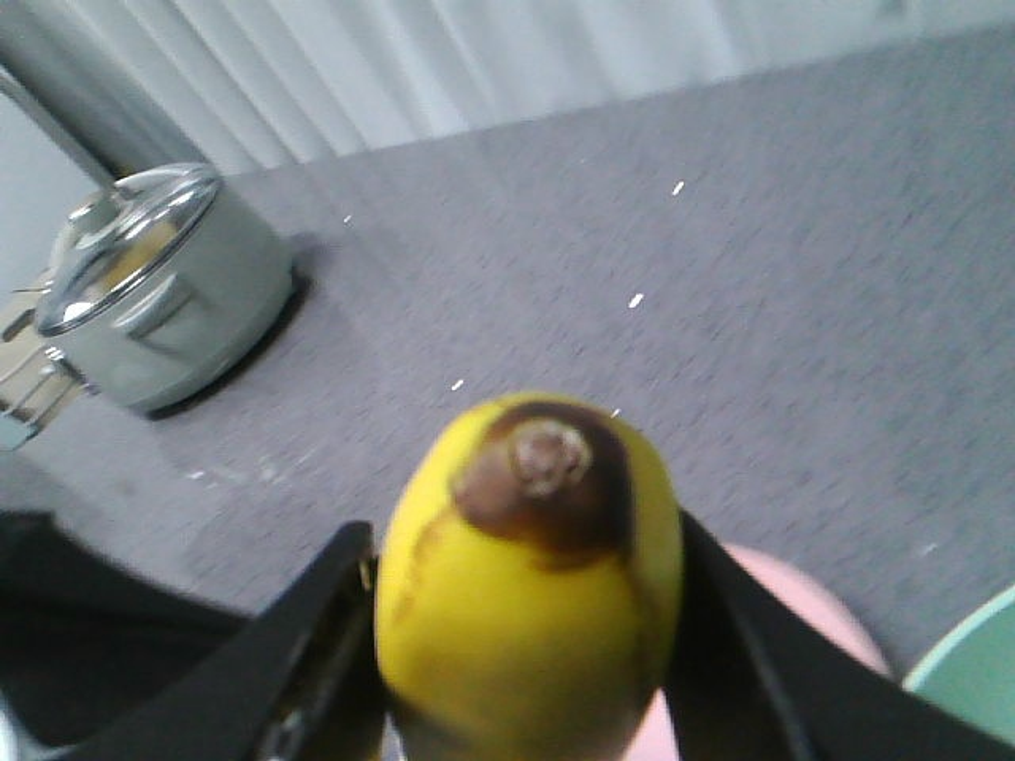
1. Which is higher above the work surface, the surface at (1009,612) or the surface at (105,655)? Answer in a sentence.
It's the surface at (105,655).
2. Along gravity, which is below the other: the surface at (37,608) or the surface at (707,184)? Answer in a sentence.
It's the surface at (707,184).
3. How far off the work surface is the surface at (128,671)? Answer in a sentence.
Its height is 20.2 centimeters.
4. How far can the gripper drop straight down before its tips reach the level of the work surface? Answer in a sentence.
The drop is 24.4 centimeters.
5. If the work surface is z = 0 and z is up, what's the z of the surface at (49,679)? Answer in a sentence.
It's 21.7 centimeters up.
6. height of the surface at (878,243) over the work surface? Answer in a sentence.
It's 0.0 centimeters up.
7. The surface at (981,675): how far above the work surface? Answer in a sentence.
Its height is 8.1 centimeters.
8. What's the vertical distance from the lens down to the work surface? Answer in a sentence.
The camera is at 33.3 centimeters.
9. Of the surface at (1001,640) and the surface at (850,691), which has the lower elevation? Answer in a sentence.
The surface at (1001,640) is lower.
